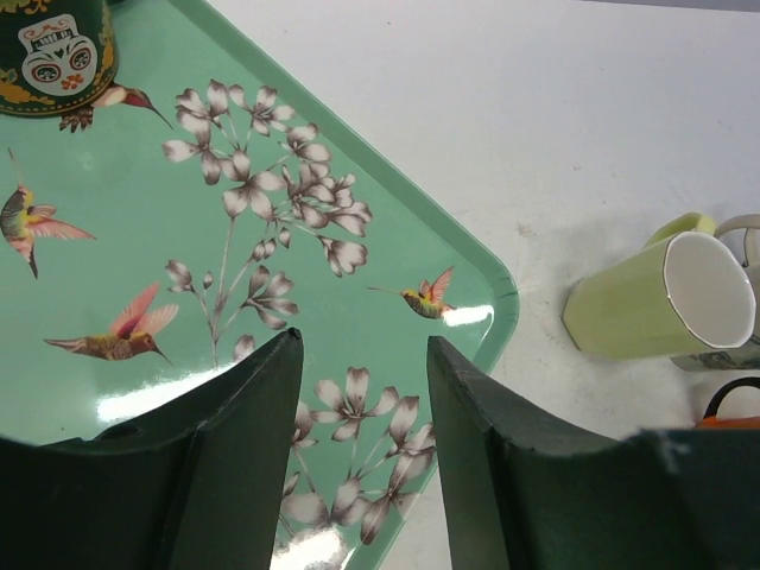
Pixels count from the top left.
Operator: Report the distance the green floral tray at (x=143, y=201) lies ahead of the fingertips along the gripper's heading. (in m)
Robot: Around 0.154m
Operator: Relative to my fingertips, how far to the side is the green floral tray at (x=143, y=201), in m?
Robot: Left: 0.151m
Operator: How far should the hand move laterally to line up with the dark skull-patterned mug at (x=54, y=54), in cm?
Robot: Left: 17.7cm
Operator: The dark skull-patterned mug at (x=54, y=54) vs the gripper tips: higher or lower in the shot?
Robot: Higher
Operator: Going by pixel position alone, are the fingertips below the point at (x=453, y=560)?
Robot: No
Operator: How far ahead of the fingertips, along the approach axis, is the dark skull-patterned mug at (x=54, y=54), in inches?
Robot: Around 7.1in
